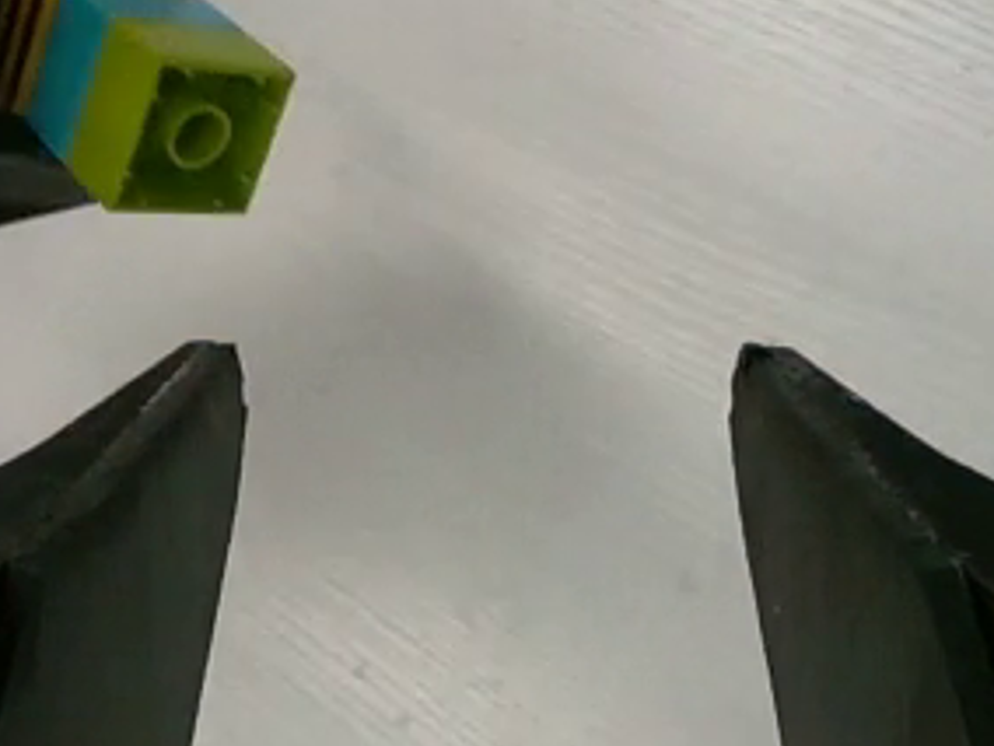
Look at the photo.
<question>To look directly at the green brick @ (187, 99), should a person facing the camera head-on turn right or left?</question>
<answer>right</answer>
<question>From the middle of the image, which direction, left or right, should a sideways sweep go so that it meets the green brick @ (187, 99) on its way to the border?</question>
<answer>left</answer>
